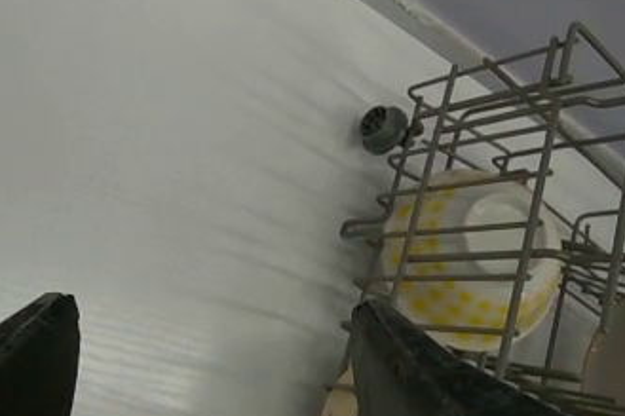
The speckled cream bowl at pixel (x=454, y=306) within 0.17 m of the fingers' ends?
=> Nope
